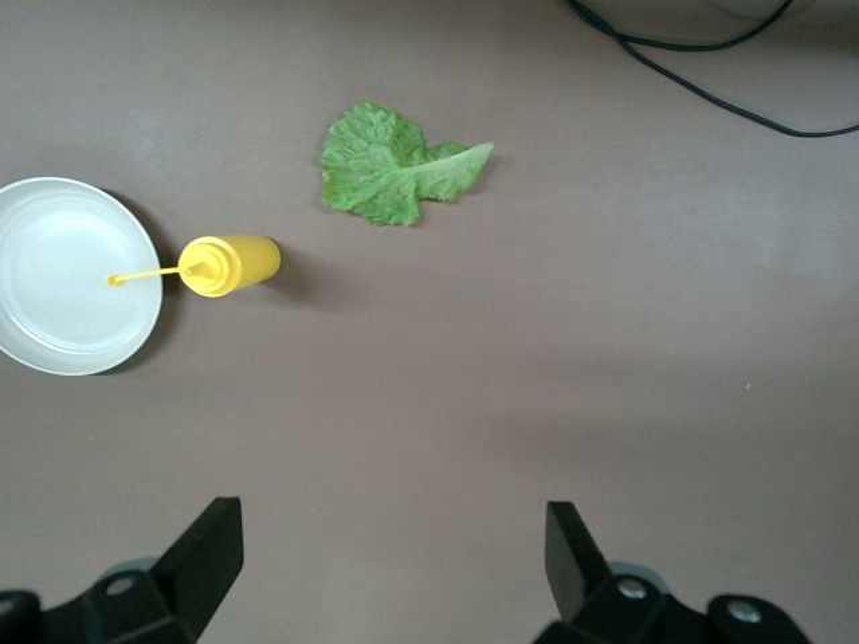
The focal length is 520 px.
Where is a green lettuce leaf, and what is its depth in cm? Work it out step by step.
Location: (380, 164)
Endpoints: (324, 146), (460, 193)
Size in pixels = √((460 − 324)² + (193 − 146)²) = 144 px
Physical size ≈ 14.3 cm
Depth = focal length × physical size ÷ size in pixels = 520 × 14.3 ÷ 144 = 51.6 cm
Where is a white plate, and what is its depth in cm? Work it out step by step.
Location: (67, 235)
Endpoints: (81, 183), (81, 374)
Size in pixels = 374 − 183 = 191 px
Physical size ≈ 19.5 cm
Depth = focal length × physical size ÷ size in pixels = 520 × 19.5 ÷ 191 = 53.1 cm
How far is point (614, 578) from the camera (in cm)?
11.0
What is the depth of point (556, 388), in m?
0.576
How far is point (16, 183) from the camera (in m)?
0.500
